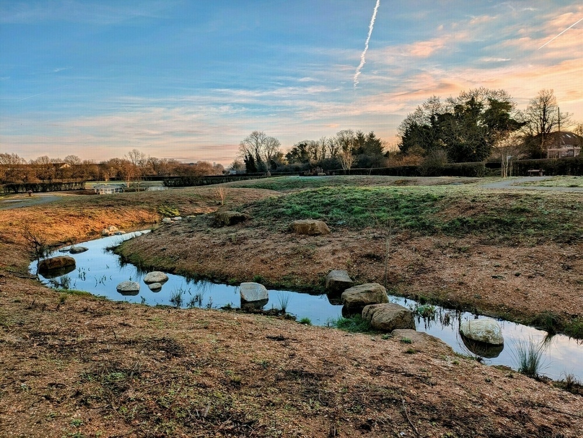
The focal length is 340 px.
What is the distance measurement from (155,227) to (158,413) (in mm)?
15983

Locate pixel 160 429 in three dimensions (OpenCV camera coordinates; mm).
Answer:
(-1045, 1674, 2717)

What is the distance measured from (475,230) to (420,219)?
195 centimetres

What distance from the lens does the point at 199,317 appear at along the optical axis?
19.5ft

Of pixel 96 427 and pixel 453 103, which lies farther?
pixel 453 103

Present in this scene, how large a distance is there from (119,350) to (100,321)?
4.46 feet

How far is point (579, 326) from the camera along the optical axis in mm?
5754

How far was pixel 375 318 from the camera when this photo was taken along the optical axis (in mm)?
6008

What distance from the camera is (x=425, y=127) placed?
4853 centimetres

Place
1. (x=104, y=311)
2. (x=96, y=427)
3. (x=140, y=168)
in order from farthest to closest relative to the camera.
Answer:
(x=140, y=168) > (x=104, y=311) > (x=96, y=427)

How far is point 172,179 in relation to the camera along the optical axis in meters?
43.9

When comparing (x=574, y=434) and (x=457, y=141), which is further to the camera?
(x=457, y=141)

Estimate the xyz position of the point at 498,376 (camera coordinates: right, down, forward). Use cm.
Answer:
(242, 185, 399)

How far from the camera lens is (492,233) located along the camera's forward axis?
9.88 meters

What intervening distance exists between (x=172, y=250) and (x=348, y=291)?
698 centimetres

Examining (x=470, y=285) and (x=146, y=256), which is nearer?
(x=470, y=285)

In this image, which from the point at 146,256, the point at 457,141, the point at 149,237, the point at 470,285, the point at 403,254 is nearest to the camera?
the point at 470,285

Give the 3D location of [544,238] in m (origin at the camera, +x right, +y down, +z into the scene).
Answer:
(6.69, 0.52, 9.02)

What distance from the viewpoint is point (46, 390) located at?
121 inches

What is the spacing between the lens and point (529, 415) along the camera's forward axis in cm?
317

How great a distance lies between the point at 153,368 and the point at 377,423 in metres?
2.32

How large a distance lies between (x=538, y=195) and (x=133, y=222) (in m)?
19.6

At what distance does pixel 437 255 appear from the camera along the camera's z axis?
9328mm
